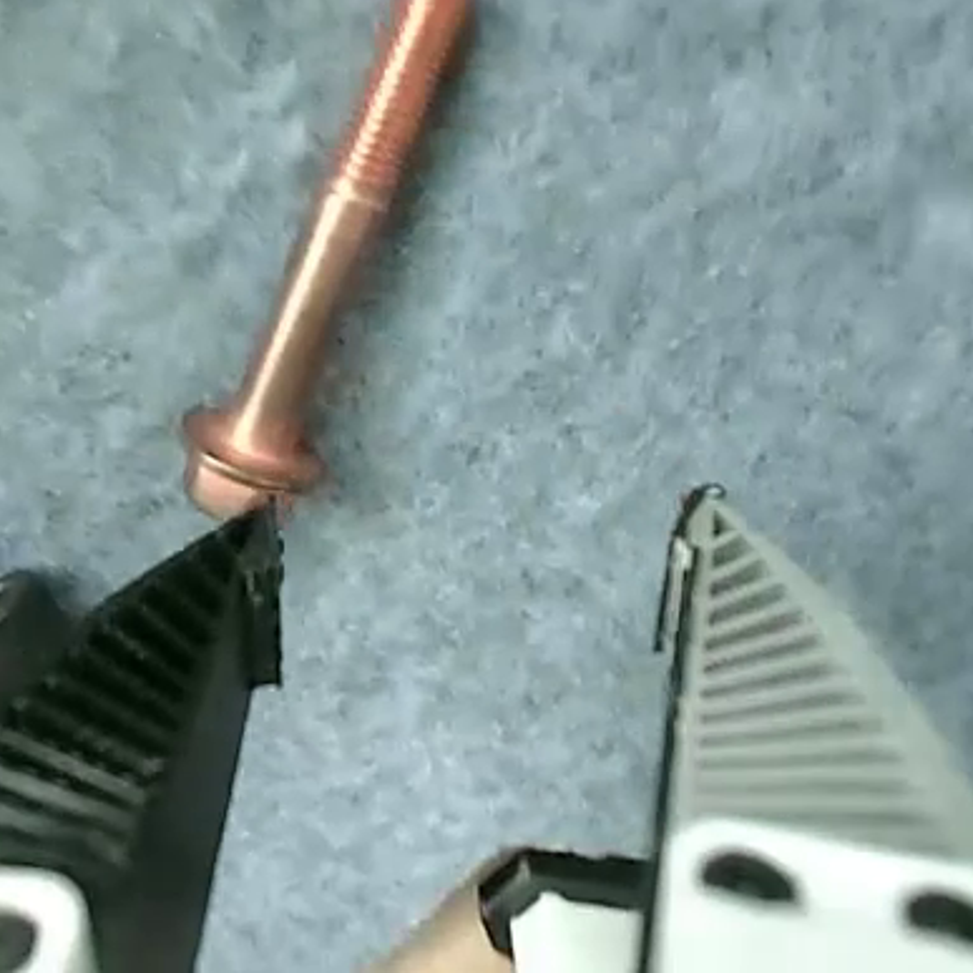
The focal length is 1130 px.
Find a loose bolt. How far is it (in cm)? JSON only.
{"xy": [323, 247], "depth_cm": 14.0}
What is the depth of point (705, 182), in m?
0.143
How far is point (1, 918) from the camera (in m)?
0.073
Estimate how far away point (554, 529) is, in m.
0.161
